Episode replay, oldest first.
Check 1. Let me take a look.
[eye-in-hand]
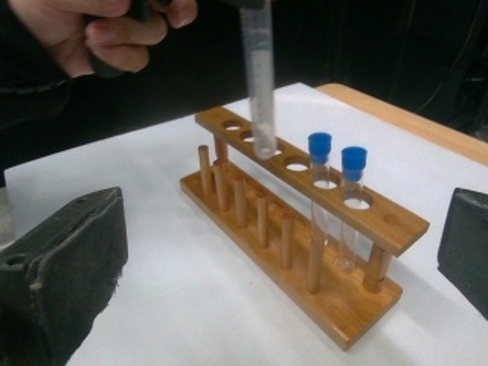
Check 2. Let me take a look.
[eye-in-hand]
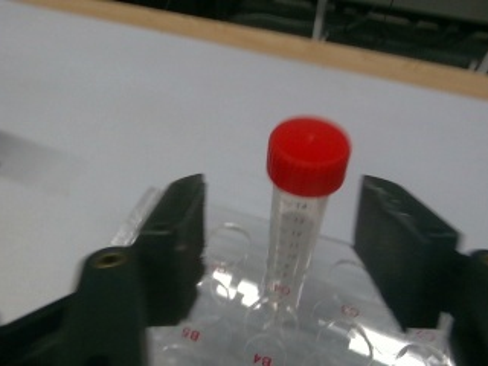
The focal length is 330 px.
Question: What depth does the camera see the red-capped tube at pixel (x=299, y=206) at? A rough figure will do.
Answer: Roughly 88mm from the viewpoint.

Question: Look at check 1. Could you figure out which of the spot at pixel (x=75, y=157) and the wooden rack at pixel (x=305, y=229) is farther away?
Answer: That's the spot at pixel (x=75, y=157).

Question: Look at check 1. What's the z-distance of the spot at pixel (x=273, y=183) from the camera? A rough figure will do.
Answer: I'd say 389mm.

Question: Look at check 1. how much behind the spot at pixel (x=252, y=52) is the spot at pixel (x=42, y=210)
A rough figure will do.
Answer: That's about 178mm.

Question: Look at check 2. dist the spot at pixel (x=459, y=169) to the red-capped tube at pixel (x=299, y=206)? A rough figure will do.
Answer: About 225mm, straight-line.

